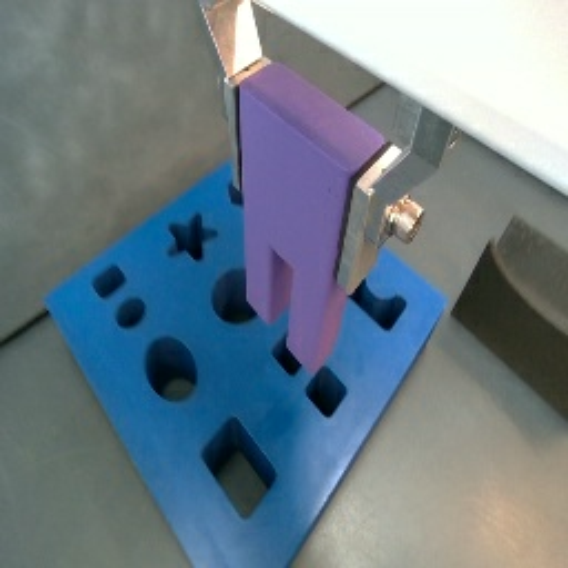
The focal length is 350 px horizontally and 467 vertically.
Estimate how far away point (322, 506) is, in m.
0.204
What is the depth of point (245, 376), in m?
0.239
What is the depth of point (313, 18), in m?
0.083
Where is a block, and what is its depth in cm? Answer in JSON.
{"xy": [305, 154], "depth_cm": 12.0}
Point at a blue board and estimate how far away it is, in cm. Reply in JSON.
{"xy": [240, 447], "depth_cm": 25.4}
